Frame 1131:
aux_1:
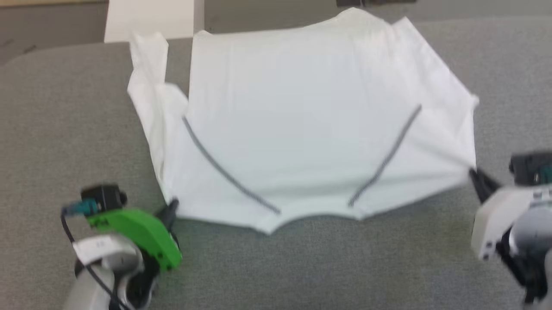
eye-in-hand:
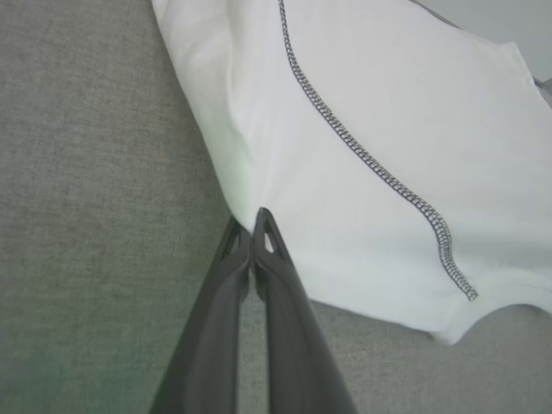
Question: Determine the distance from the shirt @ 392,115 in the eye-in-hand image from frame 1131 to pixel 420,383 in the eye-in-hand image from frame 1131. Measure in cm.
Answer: 17.4

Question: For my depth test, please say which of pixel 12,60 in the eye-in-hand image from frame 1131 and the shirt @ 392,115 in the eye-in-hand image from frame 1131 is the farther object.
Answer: shirt @ 392,115 in the eye-in-hand image from frame 1131

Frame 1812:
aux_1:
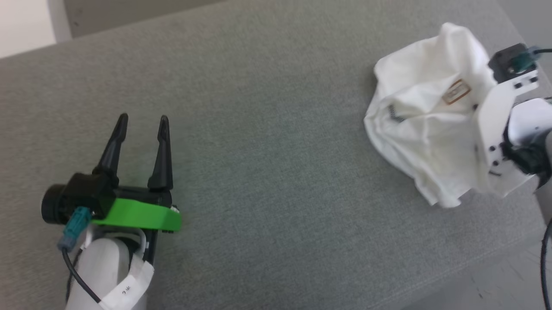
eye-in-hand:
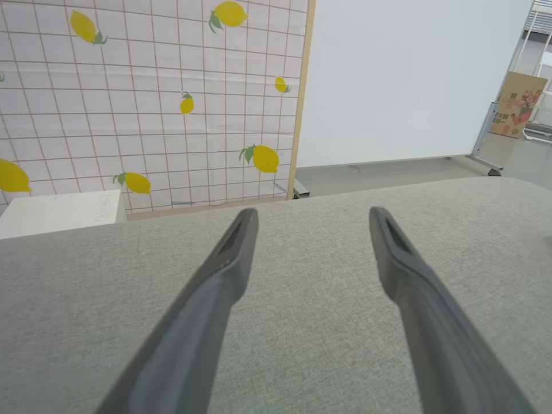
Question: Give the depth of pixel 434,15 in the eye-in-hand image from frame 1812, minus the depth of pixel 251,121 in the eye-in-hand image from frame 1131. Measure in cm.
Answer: 78.5

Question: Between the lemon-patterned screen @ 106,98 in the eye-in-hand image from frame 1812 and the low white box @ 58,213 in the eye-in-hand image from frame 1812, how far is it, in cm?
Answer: 27.1

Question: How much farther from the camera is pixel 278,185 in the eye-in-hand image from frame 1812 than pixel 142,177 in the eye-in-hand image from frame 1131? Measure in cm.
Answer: 77.3

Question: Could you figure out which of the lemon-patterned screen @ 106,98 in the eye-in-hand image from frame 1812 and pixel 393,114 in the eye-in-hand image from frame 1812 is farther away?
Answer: pixel 393,114 in the eye-in-hand image from frame 1812

